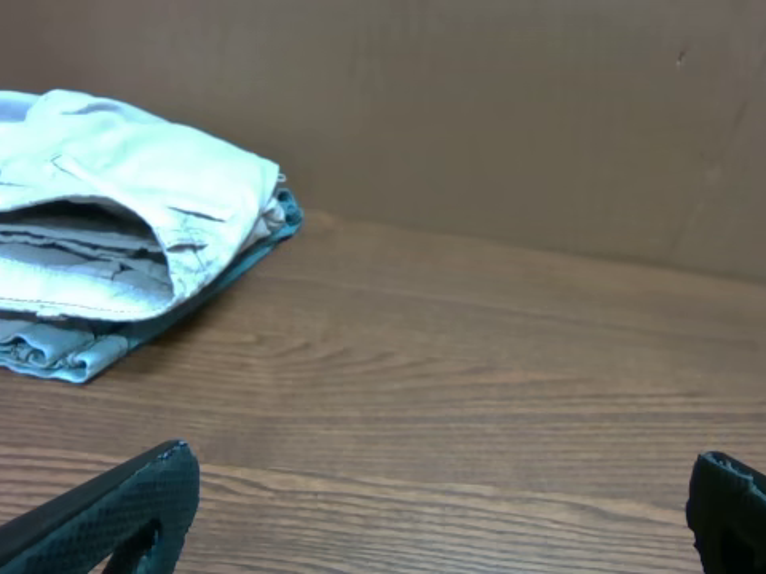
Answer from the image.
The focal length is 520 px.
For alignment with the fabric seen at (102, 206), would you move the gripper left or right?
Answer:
left
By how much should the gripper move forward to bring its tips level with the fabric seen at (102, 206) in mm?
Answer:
240
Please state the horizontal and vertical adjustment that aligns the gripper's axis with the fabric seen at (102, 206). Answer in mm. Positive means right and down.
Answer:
-215, 23
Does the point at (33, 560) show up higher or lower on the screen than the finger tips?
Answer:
lower
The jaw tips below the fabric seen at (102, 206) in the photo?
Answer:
yes
